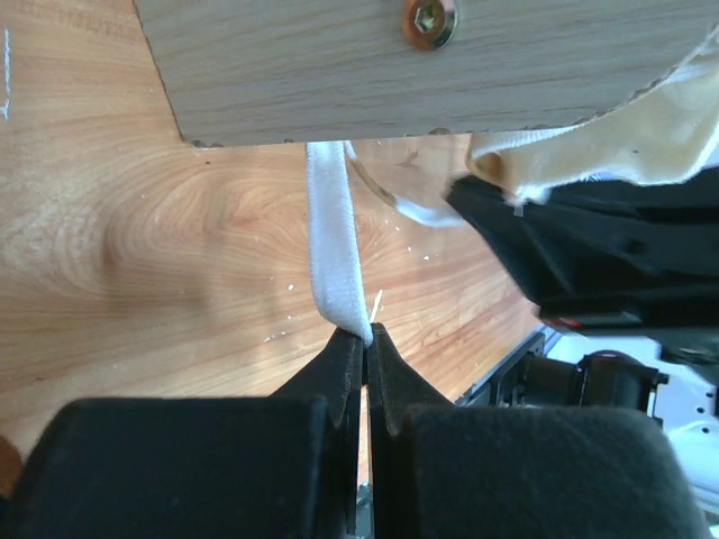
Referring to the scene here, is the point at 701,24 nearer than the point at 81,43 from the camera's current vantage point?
Yes

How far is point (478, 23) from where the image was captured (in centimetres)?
8.4

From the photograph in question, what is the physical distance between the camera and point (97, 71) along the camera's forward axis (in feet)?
0.42

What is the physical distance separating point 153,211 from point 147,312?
0.04m

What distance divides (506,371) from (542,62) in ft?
1.49

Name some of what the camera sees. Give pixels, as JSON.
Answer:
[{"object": "white tie", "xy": [334, 235]}]

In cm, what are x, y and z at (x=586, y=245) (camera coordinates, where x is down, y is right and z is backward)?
(-1.3, 10.2, -20.1)

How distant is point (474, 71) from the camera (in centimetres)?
8.9

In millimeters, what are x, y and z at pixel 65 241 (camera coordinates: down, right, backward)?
(-9, -88, -127)

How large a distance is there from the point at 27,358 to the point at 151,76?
93mm

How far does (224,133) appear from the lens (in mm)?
139

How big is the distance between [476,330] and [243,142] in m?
0.33

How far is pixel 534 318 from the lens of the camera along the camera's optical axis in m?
0.60

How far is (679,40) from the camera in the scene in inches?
2.73

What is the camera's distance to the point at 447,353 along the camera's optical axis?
1.209 feet

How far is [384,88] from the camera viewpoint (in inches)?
3.99

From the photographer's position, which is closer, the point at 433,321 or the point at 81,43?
the point at 81,43

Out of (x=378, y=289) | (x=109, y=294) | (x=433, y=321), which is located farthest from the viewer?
(x=433, y=321)
